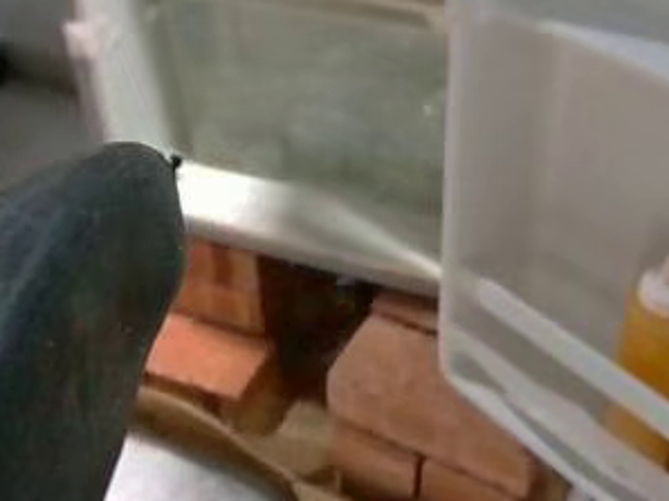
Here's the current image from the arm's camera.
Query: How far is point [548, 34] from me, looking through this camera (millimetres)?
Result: 517 mm.
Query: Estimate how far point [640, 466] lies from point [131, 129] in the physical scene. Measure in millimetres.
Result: 625 mm.
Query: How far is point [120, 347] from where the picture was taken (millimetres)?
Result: 88 mm.
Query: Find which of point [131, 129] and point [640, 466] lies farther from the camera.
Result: Point [131, 129].
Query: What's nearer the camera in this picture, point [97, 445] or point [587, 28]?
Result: Point [97, 445].
